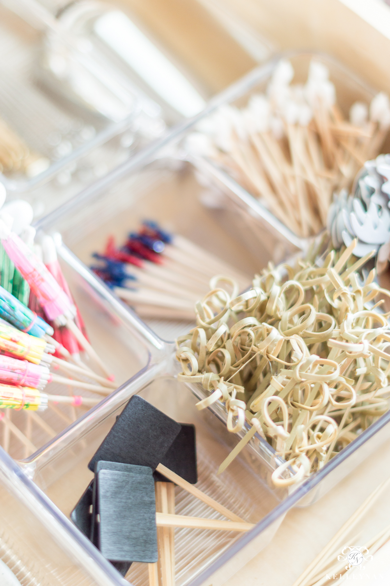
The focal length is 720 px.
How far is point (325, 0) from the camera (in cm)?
32.7
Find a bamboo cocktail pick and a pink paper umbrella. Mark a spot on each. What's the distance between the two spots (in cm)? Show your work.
Bamboo cocktail pick: at (150, 447), depth: about 25.6 cm
Pink paper umbrella: at (65, 287), depth: about 27.7 cm
Difference in the image plane: about 6.6 cm
Depth difference = 27.7 - 25.6 = 2.1 cm
Straight-line distance = sqrt(difference in the image plane^2 + depth difference^2) = sqrt(6.6^2 + 2.1^2) = 6.9 cm
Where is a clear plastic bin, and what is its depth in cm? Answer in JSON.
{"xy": [159, 204], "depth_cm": 35.3}
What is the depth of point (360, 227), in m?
0.28
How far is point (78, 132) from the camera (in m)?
0.37
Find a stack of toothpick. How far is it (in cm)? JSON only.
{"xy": [161, 272], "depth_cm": 32.5}
